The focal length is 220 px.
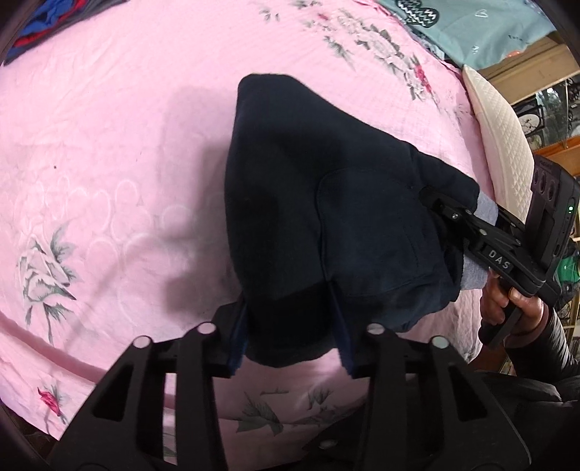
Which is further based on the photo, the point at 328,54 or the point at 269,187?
the point at 328,54

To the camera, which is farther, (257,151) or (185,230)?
(185,230)

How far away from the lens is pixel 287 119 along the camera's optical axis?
4.58 inches

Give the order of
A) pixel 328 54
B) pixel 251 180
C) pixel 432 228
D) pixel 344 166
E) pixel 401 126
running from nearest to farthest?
pixel 251 180 < pixel 344 166 < pixel 432 228 < pixel 328 54 < pixel 401 126

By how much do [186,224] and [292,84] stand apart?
11.3cm

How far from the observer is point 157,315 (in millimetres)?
116

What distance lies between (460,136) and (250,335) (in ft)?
1.870

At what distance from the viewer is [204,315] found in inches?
5.06

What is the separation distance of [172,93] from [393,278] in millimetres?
219

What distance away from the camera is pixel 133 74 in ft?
0.408

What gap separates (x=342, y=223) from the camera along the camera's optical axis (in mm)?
125

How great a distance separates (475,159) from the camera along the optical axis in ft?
1.300

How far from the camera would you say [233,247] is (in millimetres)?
113

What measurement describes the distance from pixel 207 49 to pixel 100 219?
180 millimetres

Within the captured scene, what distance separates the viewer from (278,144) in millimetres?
116

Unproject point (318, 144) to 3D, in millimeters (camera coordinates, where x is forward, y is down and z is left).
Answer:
(123, -50, -16)

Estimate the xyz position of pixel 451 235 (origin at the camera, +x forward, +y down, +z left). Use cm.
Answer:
(15.5, 0.4, -13.7)
